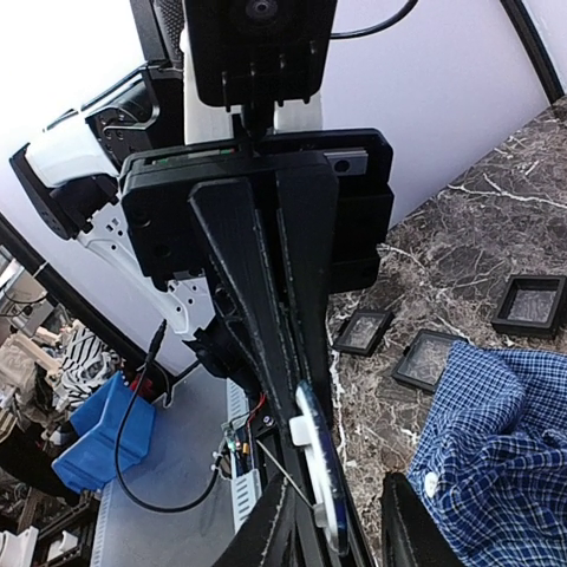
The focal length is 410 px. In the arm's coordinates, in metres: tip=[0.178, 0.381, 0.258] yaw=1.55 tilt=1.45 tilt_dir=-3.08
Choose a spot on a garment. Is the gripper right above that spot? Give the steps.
Garment: pixel (555, 460)
Going straight down, the gripper lands at: (340, 489)
Error right in the picture ≈ 0.052 m
Error up in the picture ≈ 0.015 m
Picture right, in the arm's axes = (cos(yaw), sin(yaw)) = (cos(1.55), sin(1.55)) = (0.021, 1.000)
Picture up, in the arm's axes = (-sin(yaw), cos(yaw)) = (-1.000, 0.021)
Move = error right * picture right + error up * picture up = 0.052 * (0.021, 1.000) + 0.015 * (-1.000, 0.021) = (-0.014, 0.052) m
New position = tip + move = (0.178, 0.381) + (-0.014, 0.052) = (0.164, 0.433) m
Length of the move = sqrt((-0.014)^2 + 0.052^2) = 0.054 m
Lined up (within 0.02 m)? 0.054 >= 0.02, so no
